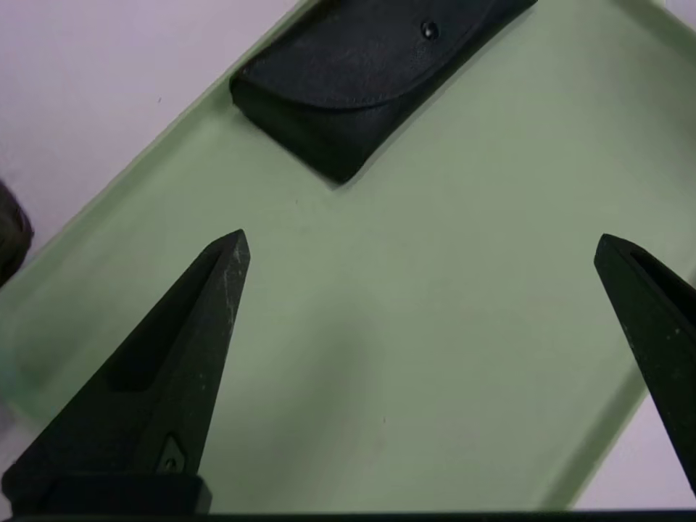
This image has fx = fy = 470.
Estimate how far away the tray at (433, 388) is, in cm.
24.2
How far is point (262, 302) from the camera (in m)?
0.23
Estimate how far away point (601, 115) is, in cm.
26.9
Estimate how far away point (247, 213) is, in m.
0.24
